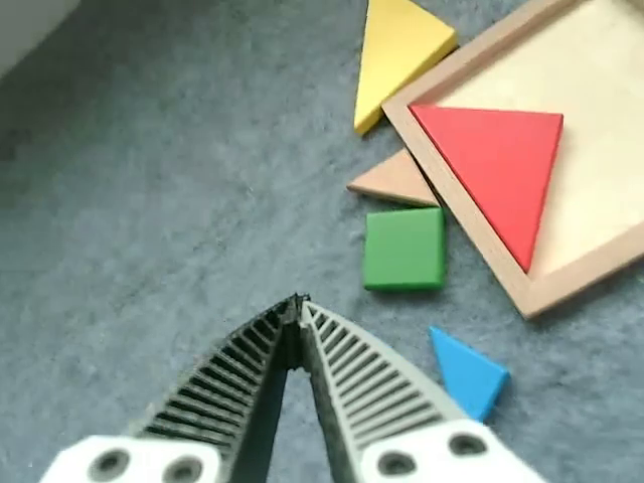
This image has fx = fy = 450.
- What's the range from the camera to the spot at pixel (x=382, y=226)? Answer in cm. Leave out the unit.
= 20.9
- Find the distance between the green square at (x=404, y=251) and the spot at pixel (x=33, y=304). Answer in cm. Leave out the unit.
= 26.2
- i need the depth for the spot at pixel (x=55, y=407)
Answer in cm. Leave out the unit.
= 27.6
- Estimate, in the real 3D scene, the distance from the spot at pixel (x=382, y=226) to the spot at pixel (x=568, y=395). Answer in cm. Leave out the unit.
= 9.8
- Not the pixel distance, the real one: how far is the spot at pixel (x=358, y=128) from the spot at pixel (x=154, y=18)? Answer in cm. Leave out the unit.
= 21.7
